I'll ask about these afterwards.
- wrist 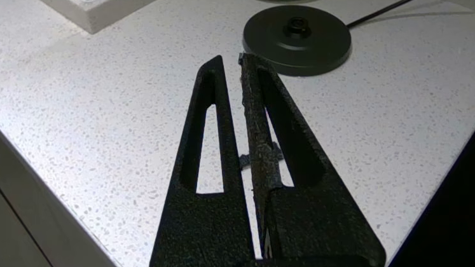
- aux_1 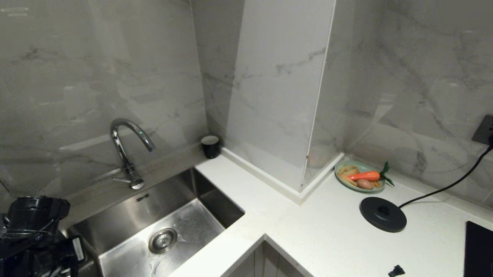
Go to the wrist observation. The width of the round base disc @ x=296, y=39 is 14cm.
